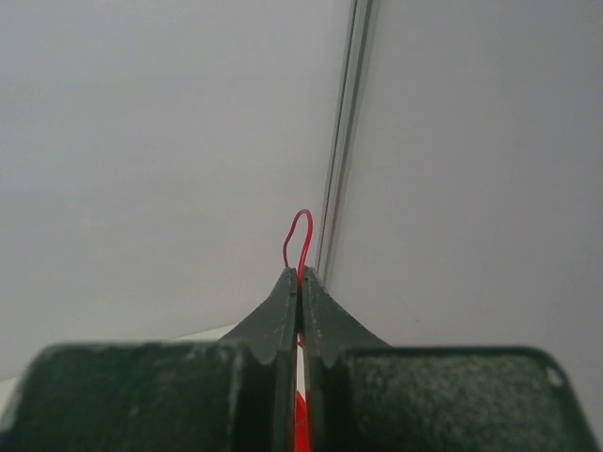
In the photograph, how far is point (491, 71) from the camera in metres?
0.380

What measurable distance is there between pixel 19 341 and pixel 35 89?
1.563ft

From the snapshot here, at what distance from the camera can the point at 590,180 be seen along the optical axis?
0.307 meters

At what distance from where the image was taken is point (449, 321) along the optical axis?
482 mm

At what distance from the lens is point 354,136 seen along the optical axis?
25.60 inches

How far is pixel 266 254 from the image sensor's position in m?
0.766

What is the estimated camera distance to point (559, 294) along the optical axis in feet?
1.115

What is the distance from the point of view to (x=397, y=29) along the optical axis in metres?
0.507

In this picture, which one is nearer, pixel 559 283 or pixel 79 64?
pixel 559 283

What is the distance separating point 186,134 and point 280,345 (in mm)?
539

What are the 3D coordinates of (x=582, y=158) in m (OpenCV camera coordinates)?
(0.239, -0.062, 0.310)

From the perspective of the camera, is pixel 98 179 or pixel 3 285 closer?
pixel 98 179

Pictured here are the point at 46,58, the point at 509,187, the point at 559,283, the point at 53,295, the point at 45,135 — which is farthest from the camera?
the point at 53,295

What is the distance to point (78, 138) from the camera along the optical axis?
0.505 m

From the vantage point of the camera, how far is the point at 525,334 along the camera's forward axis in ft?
1.235

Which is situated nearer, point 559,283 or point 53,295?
point 559,283

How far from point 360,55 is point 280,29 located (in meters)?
0.136

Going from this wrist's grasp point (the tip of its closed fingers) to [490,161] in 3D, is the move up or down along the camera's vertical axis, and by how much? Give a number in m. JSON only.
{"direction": "up", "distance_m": 0.093}

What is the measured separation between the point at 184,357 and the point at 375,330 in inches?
26.94

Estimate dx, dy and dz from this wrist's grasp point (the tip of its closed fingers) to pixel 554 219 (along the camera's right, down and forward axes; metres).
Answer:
(0.233, -0.028, 0.186)

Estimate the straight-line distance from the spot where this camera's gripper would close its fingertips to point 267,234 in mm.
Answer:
588

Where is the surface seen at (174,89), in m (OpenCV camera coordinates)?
(-0.179, -0.198, 0.513)

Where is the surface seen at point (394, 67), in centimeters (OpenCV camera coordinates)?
(13.1, -23.5, 52.4)

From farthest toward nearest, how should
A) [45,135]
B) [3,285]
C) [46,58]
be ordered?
[3,285] → [45,135] → [46,58]

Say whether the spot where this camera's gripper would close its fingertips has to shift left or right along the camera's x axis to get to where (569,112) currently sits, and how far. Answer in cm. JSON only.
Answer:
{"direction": "right", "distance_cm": 23.2}

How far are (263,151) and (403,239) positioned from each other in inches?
10.72

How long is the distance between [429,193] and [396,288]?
0.178 metres
